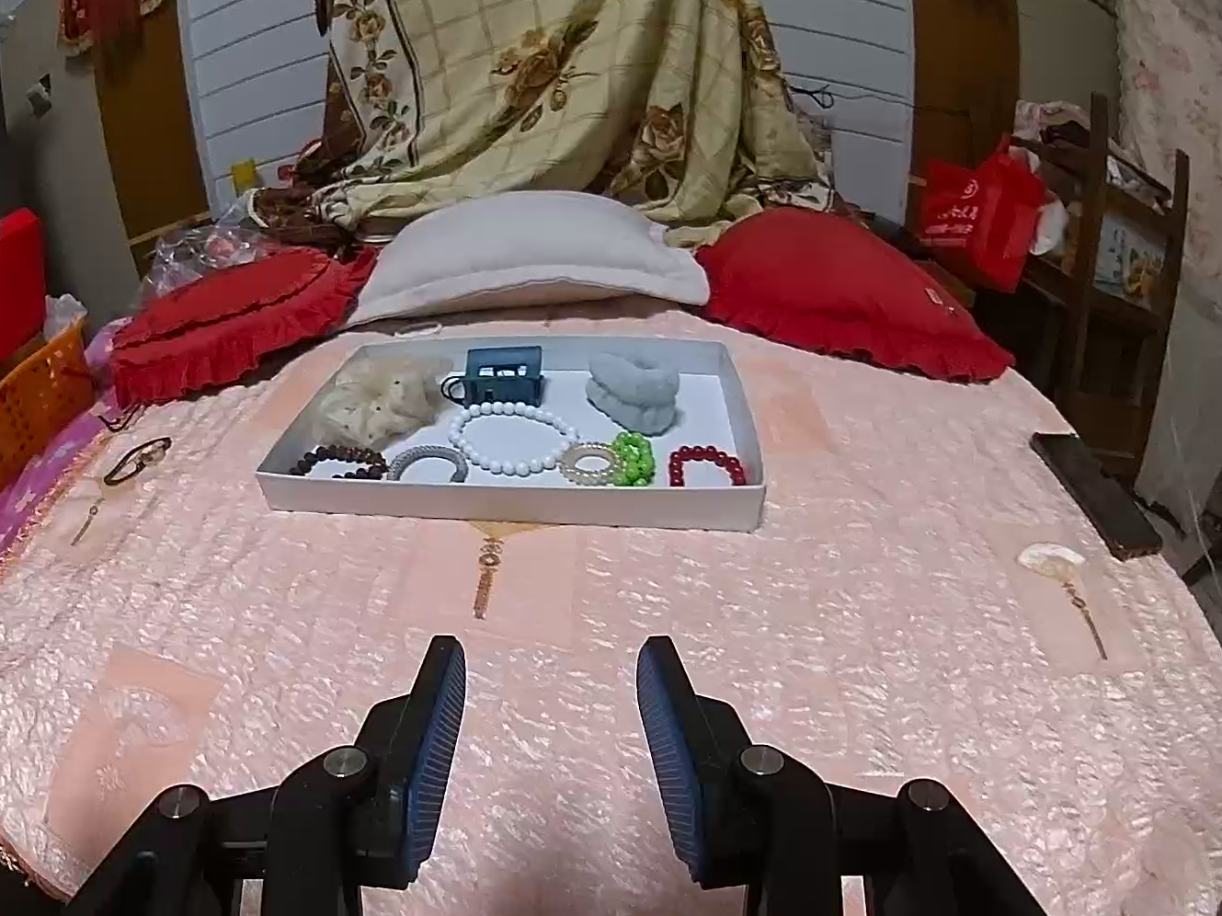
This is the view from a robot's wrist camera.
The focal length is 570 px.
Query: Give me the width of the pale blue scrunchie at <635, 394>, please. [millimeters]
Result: approximately 51mm
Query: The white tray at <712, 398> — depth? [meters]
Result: approximately 0.453m
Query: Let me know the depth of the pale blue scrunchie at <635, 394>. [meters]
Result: approximately 0.391m
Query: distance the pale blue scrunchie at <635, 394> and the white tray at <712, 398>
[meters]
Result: approximately 0.099m
